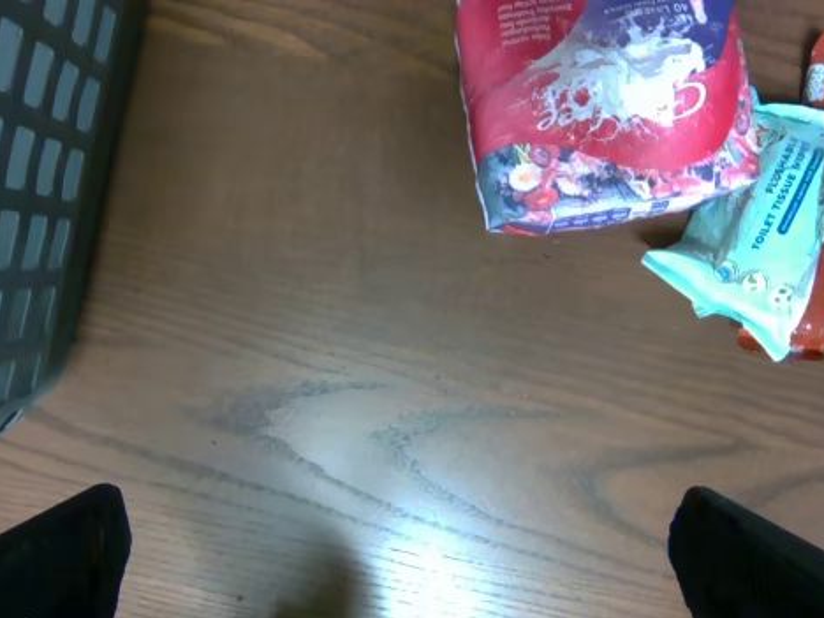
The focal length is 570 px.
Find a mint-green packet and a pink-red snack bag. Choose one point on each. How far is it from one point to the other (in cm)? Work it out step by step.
Mint-green packet: at (740, 263), depth ≈ 28.0 cm
Pink-red snack bag: at (608, 90), depth ≈ 26.2 cm
Gap in the image plane ≈ 10.6 cm
Depth gap = 28.0 - 26.2 = 1.8 cm
Distance = √(gap in the image plane² + depth gap²) = √(10.6² + 1.8²) = 10.8 cm
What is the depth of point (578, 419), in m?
0.335
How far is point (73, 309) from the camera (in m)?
0.333
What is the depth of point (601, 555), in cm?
33.9
